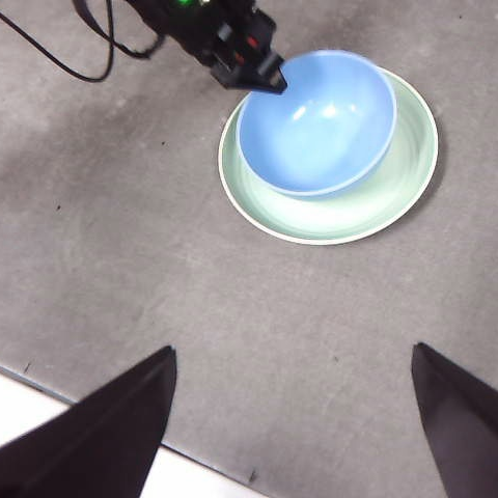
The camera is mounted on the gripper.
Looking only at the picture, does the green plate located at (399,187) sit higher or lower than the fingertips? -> higher
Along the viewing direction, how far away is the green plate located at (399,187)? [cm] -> 42.5
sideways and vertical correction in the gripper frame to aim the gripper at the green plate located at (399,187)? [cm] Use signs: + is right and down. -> [9.6, 3.1]
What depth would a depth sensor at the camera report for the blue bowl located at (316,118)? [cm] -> 46.4
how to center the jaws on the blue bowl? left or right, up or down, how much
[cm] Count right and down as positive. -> [2.3, -2.3]
